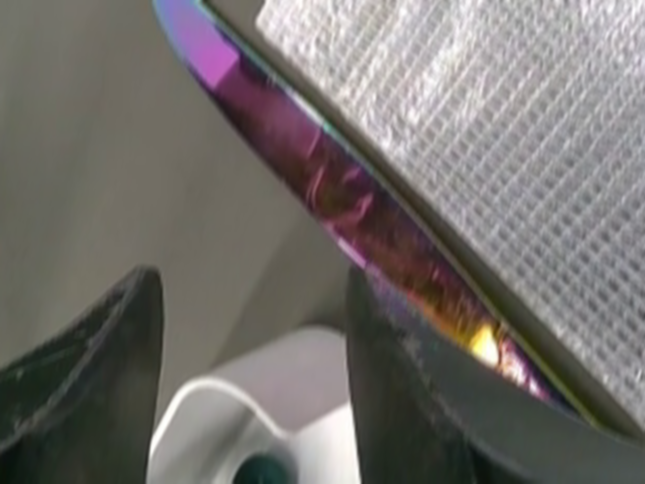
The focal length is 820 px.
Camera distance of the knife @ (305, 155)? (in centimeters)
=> 19
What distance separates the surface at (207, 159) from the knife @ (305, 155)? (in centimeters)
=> 3
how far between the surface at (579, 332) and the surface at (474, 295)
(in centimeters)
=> 2
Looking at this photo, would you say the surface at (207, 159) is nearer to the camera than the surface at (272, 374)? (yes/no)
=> No
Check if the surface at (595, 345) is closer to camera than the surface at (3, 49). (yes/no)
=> Yes
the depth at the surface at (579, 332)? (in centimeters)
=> 16
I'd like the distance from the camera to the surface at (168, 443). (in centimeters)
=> 18
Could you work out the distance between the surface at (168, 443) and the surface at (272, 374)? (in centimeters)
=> 3
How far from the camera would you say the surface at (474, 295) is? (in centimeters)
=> 17
